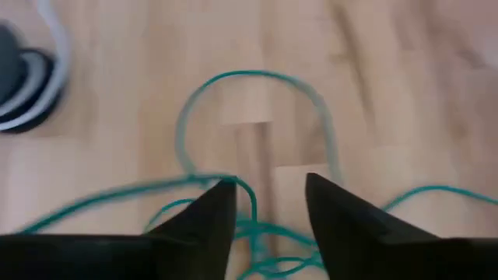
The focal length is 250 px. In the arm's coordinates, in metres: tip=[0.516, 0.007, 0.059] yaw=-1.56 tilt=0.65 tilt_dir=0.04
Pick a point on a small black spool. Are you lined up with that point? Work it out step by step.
Small black spool: at (18, 58)
Going straight down, the gripper lands at: (268, 197)
Error right in the picture ≈ -0.150 m
Error up in the picture ≈ 0.078 m
Picture right, in the arm's axes = (cos(yaw), sin(yaw)) = (cos(-1.56), sin(-1.56)) = (0.011, -1.000)
Picture up, in the arm's axes = (-sin(yaw), cos(yaw)) = (1.000, 0.011)
Move = error right × picture right + error up × picture up = -0.150 × (0.011, -1.000) + 0.078 × (1.000, 0.011) = (0.076, 0.151) m
New position = tip + move = (0.516, 0.007) + (0.076, 0.151) = (0.592, 0.158) m
Length of the move = √(0.076² + 0.151²) = 0.169 m
Lined up (within 0.02 m)? 0.169 ≥ 0.02, so no
